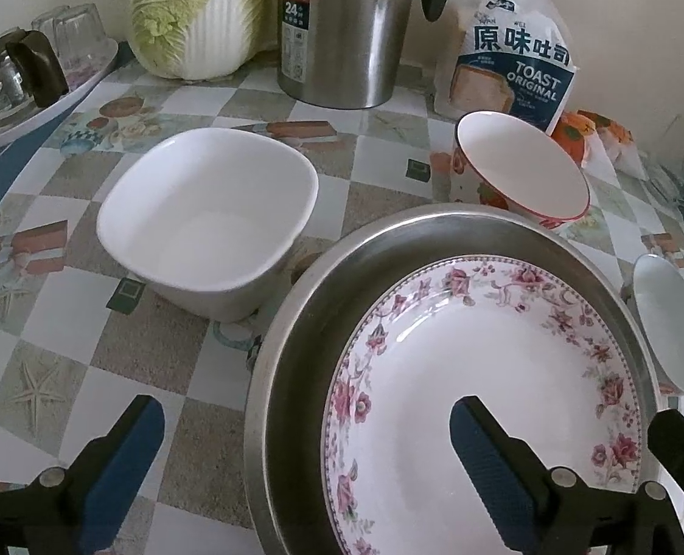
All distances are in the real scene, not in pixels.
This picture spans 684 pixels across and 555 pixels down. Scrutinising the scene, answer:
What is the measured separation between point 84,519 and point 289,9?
36.8cm

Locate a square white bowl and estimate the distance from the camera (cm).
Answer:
[209, 220], 24.7 cm

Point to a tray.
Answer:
(2,129)

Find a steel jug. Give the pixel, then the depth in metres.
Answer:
(349, 1), 0.257 metres

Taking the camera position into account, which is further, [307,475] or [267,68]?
[267,68]

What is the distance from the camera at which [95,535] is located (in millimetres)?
52

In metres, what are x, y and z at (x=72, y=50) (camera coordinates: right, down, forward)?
(-0.348, -0.316, 0.333)

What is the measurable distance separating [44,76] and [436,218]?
1.408 feet

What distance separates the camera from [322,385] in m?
0.14

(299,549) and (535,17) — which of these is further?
(535,17)

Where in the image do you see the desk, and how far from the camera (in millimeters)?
(197, 427), 175 millimeters

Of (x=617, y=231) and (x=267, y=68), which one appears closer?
(x=617, y=231)

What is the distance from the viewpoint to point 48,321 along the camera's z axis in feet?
0.62

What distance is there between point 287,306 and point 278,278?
0.09 metres

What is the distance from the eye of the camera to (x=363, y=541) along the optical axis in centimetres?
11.8

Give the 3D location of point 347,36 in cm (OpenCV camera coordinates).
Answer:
(1.0, -21.6, 28.4)

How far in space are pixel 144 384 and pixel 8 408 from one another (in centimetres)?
10.3

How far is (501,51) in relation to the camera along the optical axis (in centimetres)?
27.5

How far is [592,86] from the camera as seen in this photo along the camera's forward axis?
1.286ft

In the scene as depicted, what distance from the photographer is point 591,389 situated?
17.4 centimetres

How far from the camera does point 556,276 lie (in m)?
0.18
